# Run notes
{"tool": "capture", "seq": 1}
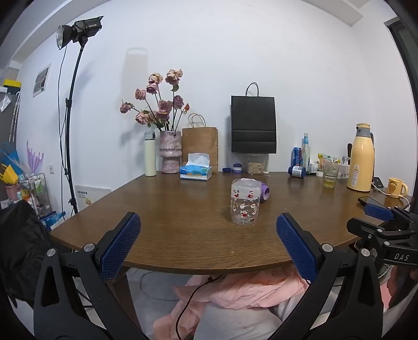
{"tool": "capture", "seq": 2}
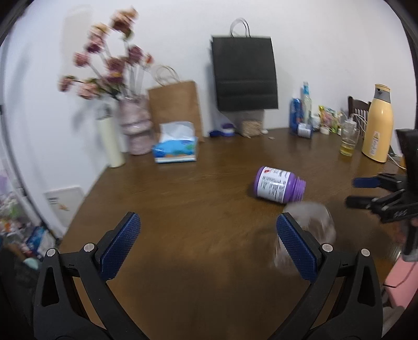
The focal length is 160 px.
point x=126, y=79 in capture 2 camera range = 0.47 m
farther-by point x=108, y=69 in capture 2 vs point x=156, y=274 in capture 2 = 0.19 m
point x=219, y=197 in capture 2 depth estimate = 0.34 m
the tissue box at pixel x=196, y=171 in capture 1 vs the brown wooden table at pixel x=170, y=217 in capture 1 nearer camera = the brown wooden table
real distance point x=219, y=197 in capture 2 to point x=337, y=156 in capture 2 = 0.47 m
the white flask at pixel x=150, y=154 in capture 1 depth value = 0.79 m
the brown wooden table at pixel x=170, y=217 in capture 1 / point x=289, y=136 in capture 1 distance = 0.91 m
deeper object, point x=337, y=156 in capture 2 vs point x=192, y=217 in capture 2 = point x=337, y=156 in capture 2
